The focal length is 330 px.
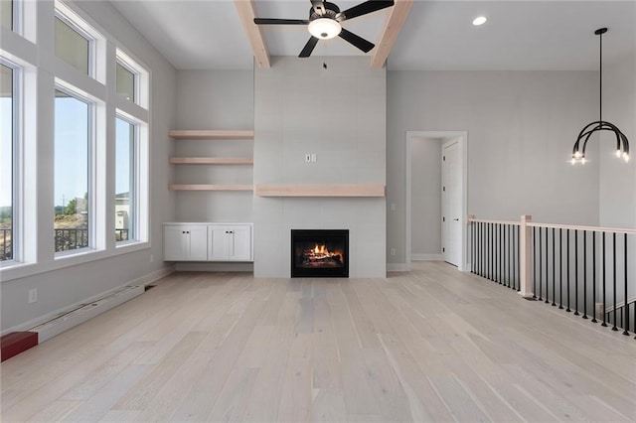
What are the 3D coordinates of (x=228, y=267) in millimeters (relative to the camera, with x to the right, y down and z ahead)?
(-1552, 969, 5734)

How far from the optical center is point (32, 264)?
2.83 m

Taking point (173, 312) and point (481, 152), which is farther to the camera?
point (481, 152)

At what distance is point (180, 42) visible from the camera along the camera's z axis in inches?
189

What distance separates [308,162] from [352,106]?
1.12 m

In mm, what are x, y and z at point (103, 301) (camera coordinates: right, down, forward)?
(-2241, 941, 3477)

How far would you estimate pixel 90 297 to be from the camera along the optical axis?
3574 millimetres

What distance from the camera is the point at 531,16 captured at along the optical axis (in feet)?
13.6

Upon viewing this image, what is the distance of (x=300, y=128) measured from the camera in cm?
523

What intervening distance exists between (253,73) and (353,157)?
7.34ft

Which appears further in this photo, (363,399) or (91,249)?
(91,249)

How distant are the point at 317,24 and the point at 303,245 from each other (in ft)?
10.7

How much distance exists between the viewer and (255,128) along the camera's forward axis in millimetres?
5215

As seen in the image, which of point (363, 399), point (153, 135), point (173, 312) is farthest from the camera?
point (153, 135)

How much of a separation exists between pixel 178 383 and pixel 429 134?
5301mm

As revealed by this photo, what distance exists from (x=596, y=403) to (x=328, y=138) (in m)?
4.31

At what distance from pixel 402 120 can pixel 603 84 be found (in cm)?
351

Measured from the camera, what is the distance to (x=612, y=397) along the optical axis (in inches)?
72.6

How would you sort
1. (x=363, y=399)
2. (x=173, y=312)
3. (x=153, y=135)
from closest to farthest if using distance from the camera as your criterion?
1. (x=363, y=399)
2. (x=173, y=312)
3. (x=153, y=135)

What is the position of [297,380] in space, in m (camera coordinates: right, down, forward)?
(-0.12, 1.03, 2.02)

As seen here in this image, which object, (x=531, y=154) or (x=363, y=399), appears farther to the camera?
(x=531, y=154)

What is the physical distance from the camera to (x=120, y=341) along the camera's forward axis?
2643 mm

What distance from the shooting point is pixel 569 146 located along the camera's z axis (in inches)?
229
